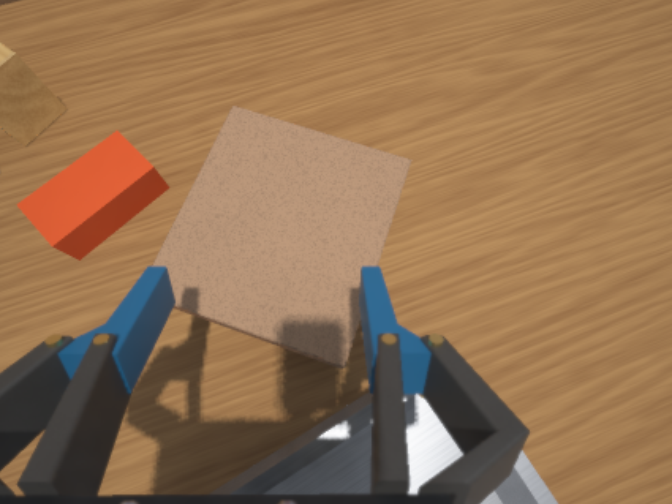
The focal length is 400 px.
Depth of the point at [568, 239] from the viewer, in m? About 0.271 metres.
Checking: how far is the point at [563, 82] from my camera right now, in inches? 12.3 inches from the camera.
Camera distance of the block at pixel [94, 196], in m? It's roughly 0.239 metres from the lens.
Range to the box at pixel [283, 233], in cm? It's 23.2 centimetres away.
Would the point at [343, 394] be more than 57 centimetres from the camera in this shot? no
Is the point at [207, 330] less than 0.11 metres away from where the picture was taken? no
